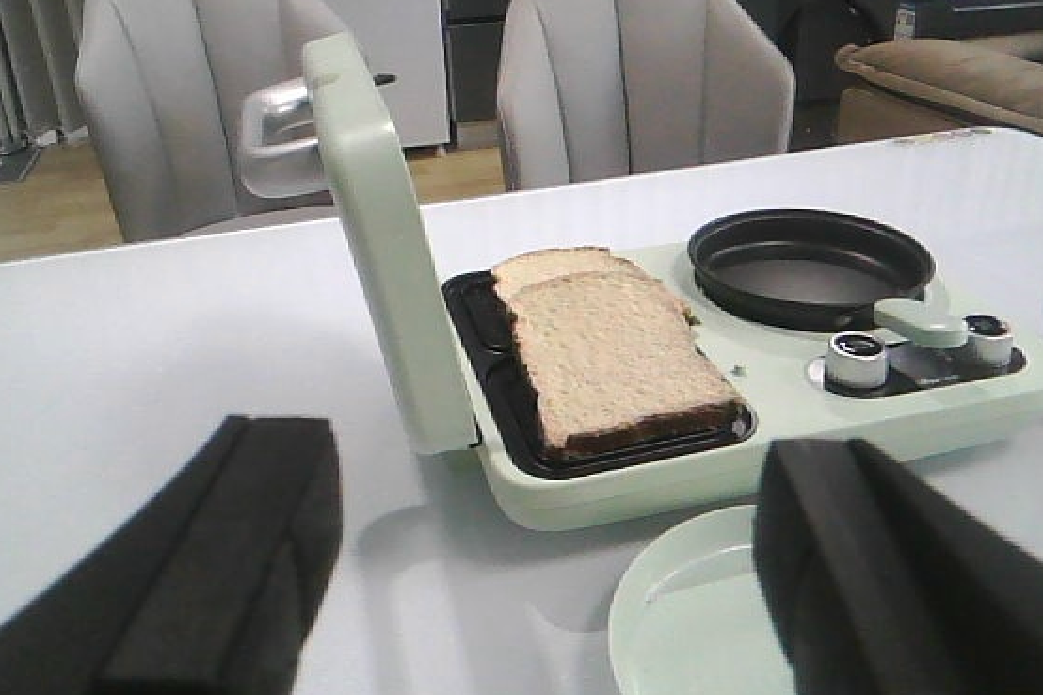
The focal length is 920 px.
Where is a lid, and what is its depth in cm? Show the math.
Location: (358, 140)
Edge pixels: (353, 255), (425, 233)
Apparent size = √((425 − 353)² + (255 − 233)²) = 75 px
True size ≈ 3.1 cm
Depth = focal length × true size ÷ apparent size = 920 × 3.1 ÷ 75 = 38.0 cm
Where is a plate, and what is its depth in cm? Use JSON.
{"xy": [701, 671], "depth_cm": 41.6}
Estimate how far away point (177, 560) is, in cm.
8.2
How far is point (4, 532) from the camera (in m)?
0.520
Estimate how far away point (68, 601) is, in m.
0.076
